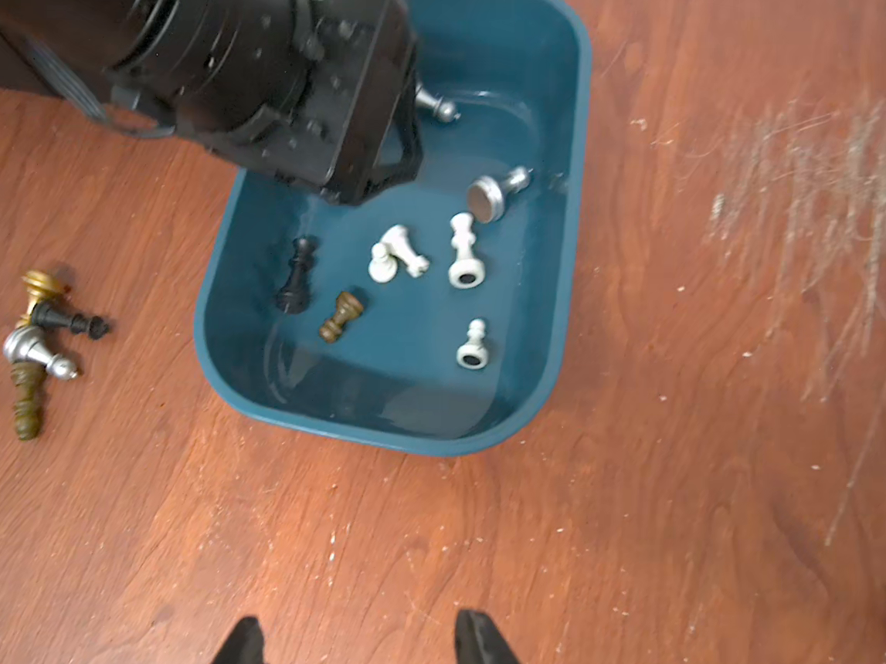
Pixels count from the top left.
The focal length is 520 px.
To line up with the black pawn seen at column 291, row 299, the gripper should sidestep left.
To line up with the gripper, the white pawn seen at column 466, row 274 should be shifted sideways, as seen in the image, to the left.
